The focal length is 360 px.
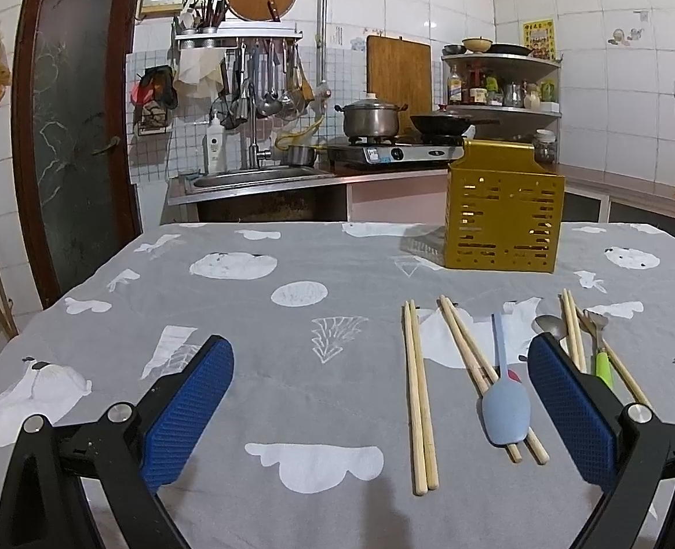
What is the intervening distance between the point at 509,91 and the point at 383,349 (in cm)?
205.1

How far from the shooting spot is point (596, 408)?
0.064 m

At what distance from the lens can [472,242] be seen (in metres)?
0.430

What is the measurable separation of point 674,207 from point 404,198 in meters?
1.110

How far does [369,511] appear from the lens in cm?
15.6

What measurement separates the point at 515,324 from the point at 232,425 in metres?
0.262

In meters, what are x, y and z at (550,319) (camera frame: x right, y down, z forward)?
(0.205, 0.049, 0.304)

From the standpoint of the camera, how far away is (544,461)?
164 mm

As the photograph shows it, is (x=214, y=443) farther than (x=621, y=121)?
No

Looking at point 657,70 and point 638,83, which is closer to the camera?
point 657,70

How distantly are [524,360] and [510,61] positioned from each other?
208.1cm

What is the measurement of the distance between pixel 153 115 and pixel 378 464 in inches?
57.24

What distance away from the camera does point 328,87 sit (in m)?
1.632

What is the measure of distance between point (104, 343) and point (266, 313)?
0.170m

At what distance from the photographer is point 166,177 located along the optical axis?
4.811 ft

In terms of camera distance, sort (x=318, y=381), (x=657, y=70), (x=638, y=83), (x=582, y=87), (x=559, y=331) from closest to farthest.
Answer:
(x=318, y=381), (x=559, y=331), (x=657, y=70), (x=638, y=83), (x=582, y=87)

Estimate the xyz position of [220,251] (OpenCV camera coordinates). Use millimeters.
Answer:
(-174, -31, 511)

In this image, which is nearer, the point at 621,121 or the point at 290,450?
the point at 290,450

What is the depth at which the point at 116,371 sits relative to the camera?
10.00 inches

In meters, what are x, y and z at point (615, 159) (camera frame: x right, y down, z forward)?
(1.527, -0.610, 1.468)

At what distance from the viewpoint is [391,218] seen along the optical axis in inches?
55.91

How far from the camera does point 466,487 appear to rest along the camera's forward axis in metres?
0.162

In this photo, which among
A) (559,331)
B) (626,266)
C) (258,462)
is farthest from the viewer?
(626,266)
